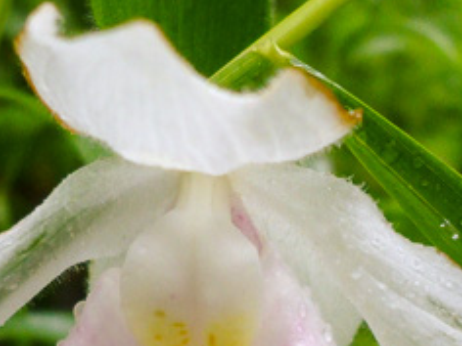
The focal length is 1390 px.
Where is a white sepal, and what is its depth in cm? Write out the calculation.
Position in the image: (171, 100)
Edges: (18, 53), (343, 135)
Span in pixels = √((343 - 18)² + (135 - 53)²) = 335 px
Real span ≈ 3.3 cm
Distance from the camera = focal length · real span / span in pixels = 1390 · 3.3 / 335 = 13.7 cm
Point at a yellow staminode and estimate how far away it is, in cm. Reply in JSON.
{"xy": [194, 280], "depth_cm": 17.8}
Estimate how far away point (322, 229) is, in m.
0.175
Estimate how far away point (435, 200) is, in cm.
14.5
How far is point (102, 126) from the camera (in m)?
0.143
